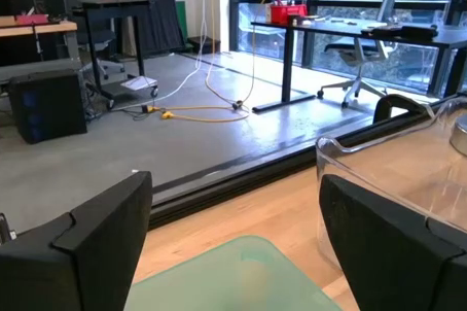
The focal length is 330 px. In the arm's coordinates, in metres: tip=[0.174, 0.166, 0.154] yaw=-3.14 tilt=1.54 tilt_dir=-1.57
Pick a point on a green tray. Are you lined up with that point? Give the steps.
Green tray: pixel (231, 275)
Where the gripper would land, going straight down: below the picture
Gap right in the picture ≈ 0.009 m
Gap up in the picture ≈ 0.075 m
Picture right, in the arm's axes = (cos(yaw), sin(yaw)) = (cos(-3.14), sin(-3.14)) = (-1.000, -0.002)
Picture up, in the arm's axes = (-sin(yaw), cos(yaw)) = (0.002, -1.000)
Move = gap right * picture right + gap up * picture up = 0.009 * (-1.000, -0.002) + 0.075 * (0.002, -1.000) = (-0.009, -0.075) m
Goal = tip + move = (0.174, 0.166) + (-0.009, -0.075) = (0.165, 0.091) m
Distance to move = sqrt((-0.009)^2 + (-0.075)^2) = 0.076 m
Lined up (within 0.02 m)? 0.076 >= 0.02, so no
